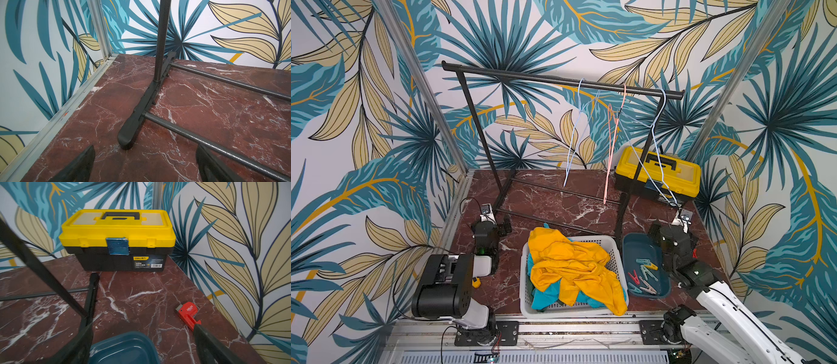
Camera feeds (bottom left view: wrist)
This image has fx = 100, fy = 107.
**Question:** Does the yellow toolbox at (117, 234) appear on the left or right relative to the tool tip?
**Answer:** left

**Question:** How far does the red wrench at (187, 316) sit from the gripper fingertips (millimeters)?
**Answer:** about 254 millimeters

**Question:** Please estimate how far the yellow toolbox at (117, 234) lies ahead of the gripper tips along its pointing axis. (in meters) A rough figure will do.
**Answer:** about 0.26 meters

